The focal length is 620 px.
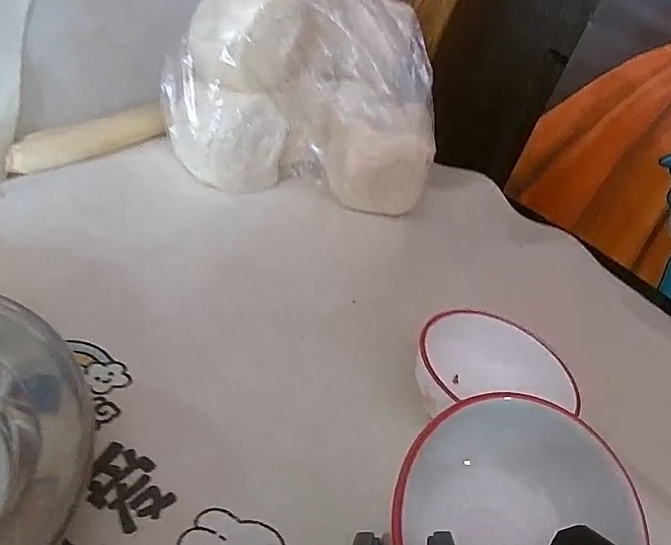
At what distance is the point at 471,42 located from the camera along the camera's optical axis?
69.4cm

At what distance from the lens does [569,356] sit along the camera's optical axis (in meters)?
0.380

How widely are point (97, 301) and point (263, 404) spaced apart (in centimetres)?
10.1

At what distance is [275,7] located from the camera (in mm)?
356

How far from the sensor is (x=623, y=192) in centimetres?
71.5

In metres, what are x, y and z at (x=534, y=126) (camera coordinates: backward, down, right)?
(-0.742, -0.193, 0.244)

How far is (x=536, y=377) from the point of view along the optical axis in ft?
1.009

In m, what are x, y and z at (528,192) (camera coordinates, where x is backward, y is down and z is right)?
(-0.782, -0.111, 0.247)

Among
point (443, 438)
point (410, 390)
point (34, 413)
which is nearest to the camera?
point (443, 438)

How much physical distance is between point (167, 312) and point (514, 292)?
239mm

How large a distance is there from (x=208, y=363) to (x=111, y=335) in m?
0.049

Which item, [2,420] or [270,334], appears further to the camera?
[270,334]

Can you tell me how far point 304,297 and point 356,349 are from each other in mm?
45

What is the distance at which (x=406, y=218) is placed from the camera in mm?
461

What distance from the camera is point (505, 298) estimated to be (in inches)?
16.21

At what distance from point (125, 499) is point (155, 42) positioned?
342mm

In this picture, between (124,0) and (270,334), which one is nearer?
(270,334)

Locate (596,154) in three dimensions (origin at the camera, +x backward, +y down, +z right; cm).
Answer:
(-71.5, -15.8, 31.7)

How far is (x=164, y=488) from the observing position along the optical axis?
0.730ft

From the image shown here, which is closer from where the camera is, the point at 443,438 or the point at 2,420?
the point at 443,438

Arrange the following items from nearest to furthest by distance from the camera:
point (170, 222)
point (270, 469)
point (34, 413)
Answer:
1. point (34, 413)
2. point (270, 469)
3. point (170, 222)

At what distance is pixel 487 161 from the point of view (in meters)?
0.794

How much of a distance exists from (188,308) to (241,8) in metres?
0.185
